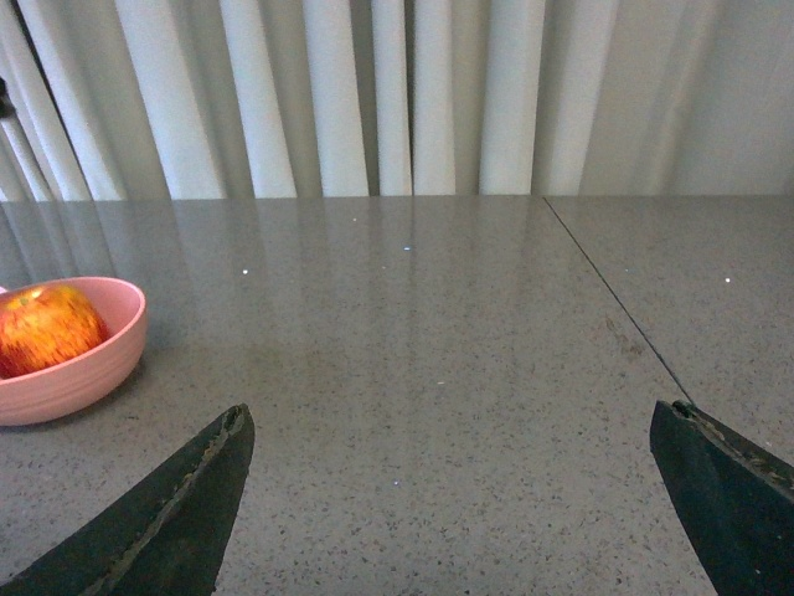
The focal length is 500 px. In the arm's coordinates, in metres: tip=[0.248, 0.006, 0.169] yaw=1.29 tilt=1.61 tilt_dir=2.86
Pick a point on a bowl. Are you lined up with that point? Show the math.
Bowl: pixel (47, 394)
Where the gripper would land, going straight down: below the image
Error right in the image ≈ -0.224 m
Error up in the image ≈ 0.159 m
Image right, in the arm's axes = (cos(yaw), sin(yaw)) = (cos(1.29), sin(1.29)) = (0.277, 0.961)
Image up, in the arm's axes = (-sin(yaw), cos(yaw)) = (-0.961, 0.277)
Move = error right × image right + error up × image up = -0.224 × (0.277, 0.961) + 0.159 × (-0.961, 0.277) = (-0.215, -0.171) m
Goal = tip + move = (0.248, 0.006) + (-0.215, -0.171) = (0.033, -0.165) m
Length of the move = √((-0.215)² + (-0.171)²) = 0.275 m
Lined up (within 0.02 m)? 0.275 ≥ 0.02, so no
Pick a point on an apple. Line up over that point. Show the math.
Apple: pixel (51, 323)
Where the gripper would land, going straight down: below the image
Error right in the image ≈ -0.239 m
Error up in the image ≈ 0.202 m
Image right, in the arm's axes = (cos(yaw), sin(yaw)) = (cos(1.29), sin(1.29)) = (0.277, 0.961)
Image up, in the arm's axes = (-sin(yaw), cos(yaw)) = (-0.961, 0.277)
Move = error right × image right + error up × image up = -0.239 × (0.277, 0.961) + 0.202 × (-0.961, 0.277) = (-0.260, -0.174) m
Goal = tip + move = (0.248, 0.006) + (-0.260, -0.174) = (-0.012, -0.168) m
Length of the move = √((-0.260)² + (-0.174)²) = 0.313 m
Lined up before the move (within 0.02 m)? 0.313 ≥ 0.02, so no
